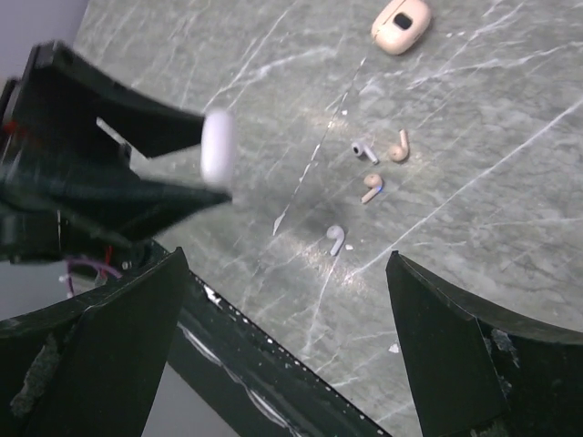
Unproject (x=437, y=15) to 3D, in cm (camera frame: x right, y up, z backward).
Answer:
(13.6, 19.6, -34.6)

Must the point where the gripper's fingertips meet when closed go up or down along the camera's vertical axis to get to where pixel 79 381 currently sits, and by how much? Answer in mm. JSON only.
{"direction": "down", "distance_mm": 18}

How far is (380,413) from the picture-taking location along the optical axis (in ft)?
1.13

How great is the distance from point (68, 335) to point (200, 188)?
164 millimetres

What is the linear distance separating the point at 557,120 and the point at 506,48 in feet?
0.26

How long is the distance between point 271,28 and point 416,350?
16.57 inches

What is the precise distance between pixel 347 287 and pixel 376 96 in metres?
0.20

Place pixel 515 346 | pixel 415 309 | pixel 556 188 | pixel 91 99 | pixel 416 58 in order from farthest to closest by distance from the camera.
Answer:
pixel 416 58 → pixel 556 188 → pixel 91 99 → pixel 415 309 → pixel 515 346

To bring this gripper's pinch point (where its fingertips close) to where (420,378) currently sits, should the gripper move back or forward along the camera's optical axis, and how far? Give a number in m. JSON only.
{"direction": "back", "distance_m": 0.042}

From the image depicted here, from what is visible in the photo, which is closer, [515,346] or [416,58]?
[515,346]

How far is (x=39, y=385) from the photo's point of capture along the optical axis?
0.07 metres

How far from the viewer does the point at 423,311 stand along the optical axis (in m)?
0.10

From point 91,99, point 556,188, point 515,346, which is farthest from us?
point 556,188

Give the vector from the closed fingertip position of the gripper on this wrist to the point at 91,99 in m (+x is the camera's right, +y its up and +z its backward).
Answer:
(-0.125, 0.092, -0.074)

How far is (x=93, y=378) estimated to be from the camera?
0.271ft

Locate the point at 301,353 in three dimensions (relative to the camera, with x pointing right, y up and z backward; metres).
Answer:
(0.004, -0.147, -0.383)

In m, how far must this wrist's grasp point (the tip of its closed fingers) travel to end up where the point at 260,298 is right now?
0.27

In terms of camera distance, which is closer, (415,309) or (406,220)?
(415,309)

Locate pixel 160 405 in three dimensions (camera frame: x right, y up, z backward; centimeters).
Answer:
(-17.8, -24.5, -46.0)

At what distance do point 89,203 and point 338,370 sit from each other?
281mm

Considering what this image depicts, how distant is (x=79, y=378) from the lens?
7.7 cm

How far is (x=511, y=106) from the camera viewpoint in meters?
0.31

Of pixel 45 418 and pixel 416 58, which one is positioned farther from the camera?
pixel 416 58

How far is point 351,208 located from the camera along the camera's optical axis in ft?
1.21

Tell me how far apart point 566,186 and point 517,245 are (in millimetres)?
61

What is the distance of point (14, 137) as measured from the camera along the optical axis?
0.19m

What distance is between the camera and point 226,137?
9.08 inches
